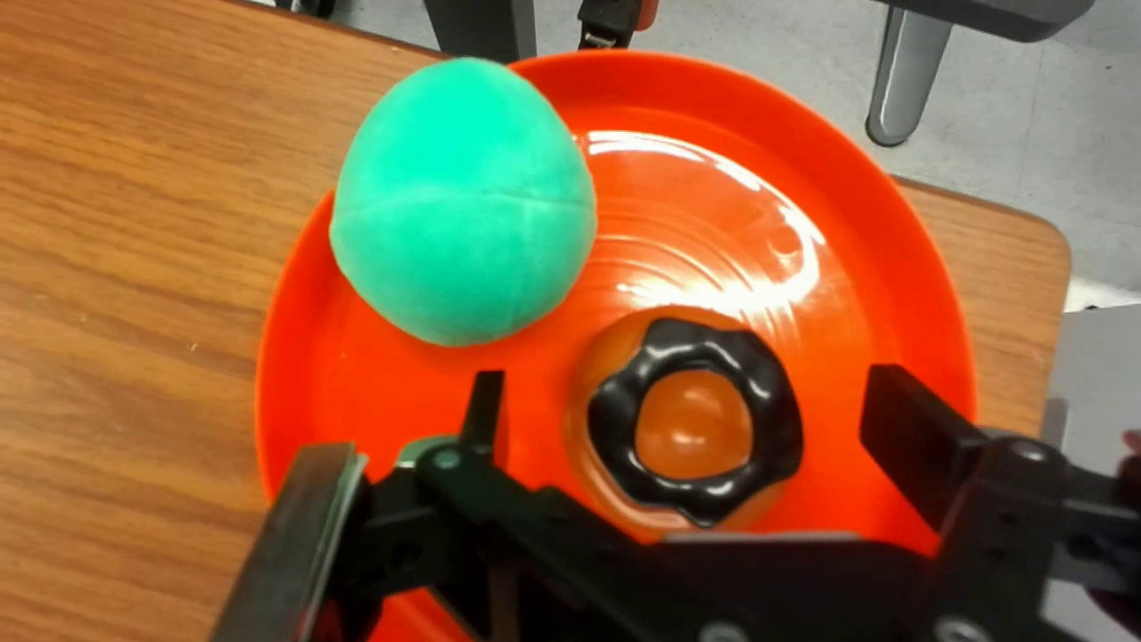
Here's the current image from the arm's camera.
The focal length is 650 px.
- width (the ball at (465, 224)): 6.4 centimetres.
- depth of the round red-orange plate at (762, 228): 19.9 centimetres.
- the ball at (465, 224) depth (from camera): 14.2 centimetres.
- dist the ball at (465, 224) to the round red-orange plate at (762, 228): 9.9 centimetres.
